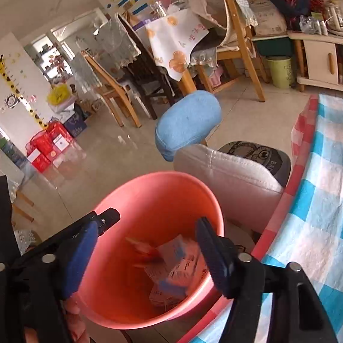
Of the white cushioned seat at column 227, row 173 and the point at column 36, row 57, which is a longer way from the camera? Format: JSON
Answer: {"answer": "point at column 36, row 57"}
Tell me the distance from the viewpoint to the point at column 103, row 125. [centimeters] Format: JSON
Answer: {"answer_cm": 229.2}
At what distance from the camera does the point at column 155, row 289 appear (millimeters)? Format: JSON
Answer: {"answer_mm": 316}
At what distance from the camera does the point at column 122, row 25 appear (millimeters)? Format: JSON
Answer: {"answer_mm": 828}
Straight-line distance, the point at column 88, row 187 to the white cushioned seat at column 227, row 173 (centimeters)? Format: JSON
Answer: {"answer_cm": 136.8}
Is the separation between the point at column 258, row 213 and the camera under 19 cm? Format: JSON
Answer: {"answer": false}
